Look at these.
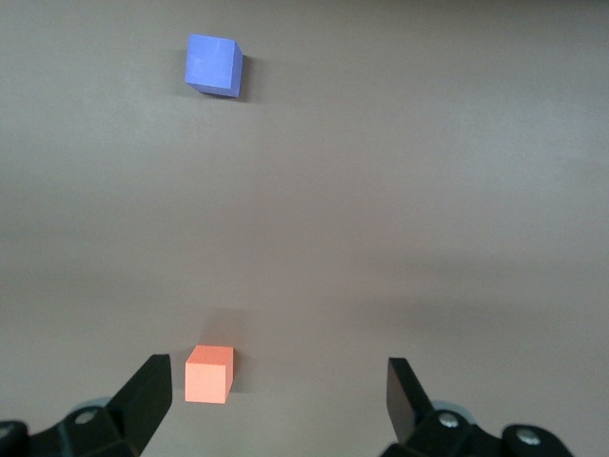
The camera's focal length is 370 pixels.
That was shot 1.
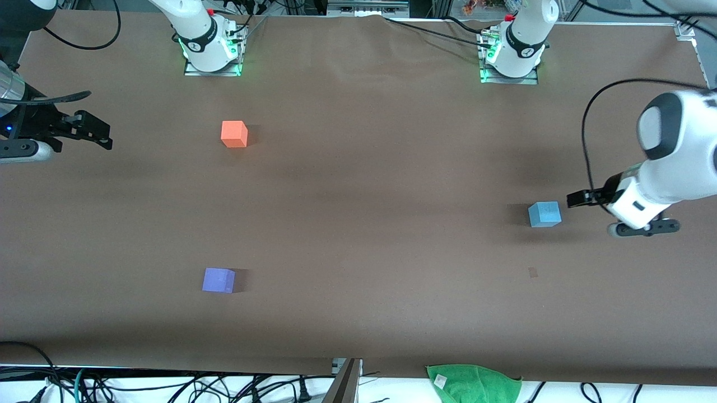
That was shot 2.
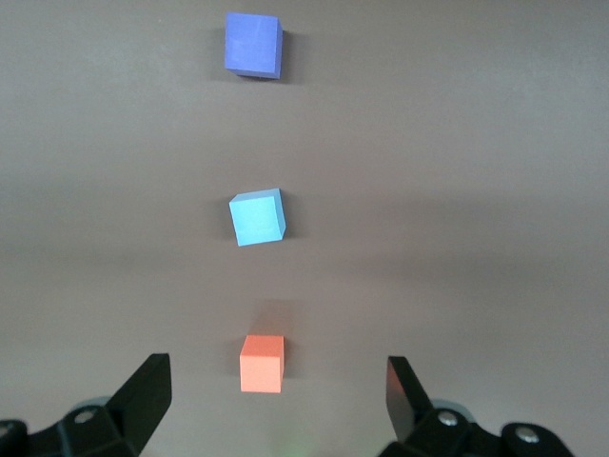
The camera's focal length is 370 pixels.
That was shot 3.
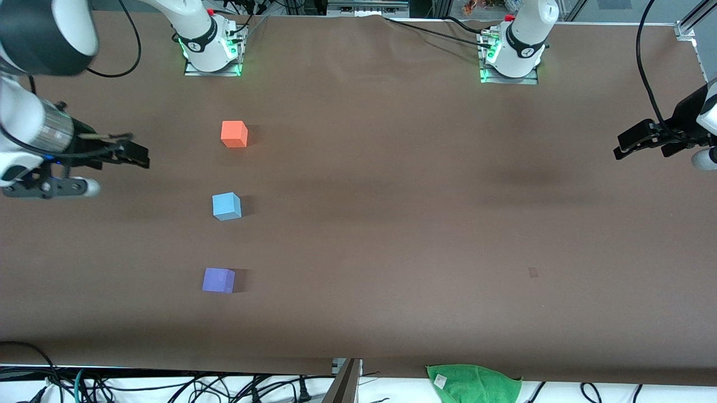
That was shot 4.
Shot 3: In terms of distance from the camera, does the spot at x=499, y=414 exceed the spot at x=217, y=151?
Yes.
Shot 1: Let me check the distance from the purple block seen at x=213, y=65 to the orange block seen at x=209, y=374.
434 millimetres.
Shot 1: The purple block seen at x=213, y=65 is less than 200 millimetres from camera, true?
No.
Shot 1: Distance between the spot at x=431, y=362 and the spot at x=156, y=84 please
612 millimetres.
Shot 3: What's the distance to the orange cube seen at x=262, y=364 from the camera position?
548 millimetres.
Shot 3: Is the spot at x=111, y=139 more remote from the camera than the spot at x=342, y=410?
No.
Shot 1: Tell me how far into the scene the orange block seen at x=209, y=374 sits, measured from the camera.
546 millimetres.
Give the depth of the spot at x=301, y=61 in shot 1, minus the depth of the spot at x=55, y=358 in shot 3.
-92 millimetres.
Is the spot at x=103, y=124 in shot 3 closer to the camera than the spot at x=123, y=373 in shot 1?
Yes.
